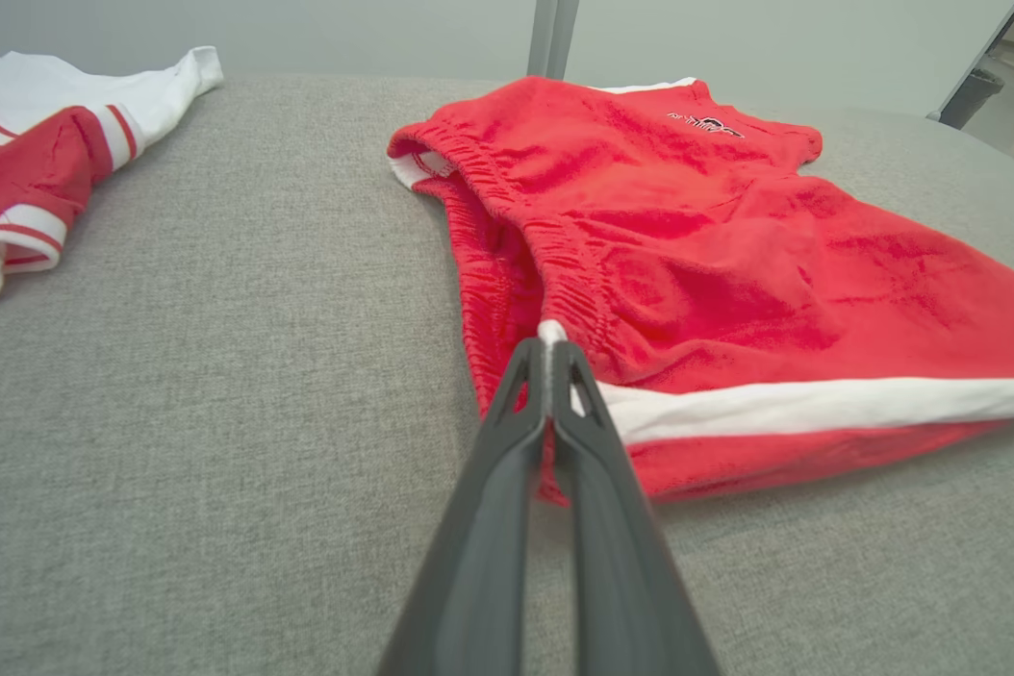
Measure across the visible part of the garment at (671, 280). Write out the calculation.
Actual span ≈ 27.2 cm
Edges: (394, 137), (971, 435)
Apparent span = sqrt((971 - 394)^2 + (435 - 137)^2) = 649 px
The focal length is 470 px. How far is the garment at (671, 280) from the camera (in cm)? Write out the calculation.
Depth = focal length * actual span / apparent span = 470 * 27.2 / 649 = 19.7 cm
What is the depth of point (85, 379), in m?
0.139
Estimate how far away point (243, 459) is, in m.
0.133
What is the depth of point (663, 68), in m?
0.709
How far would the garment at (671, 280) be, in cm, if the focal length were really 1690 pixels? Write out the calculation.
Depth = focal length * actual span / apparent span = 1690 * 27.2 / 649 = 70.8 cm
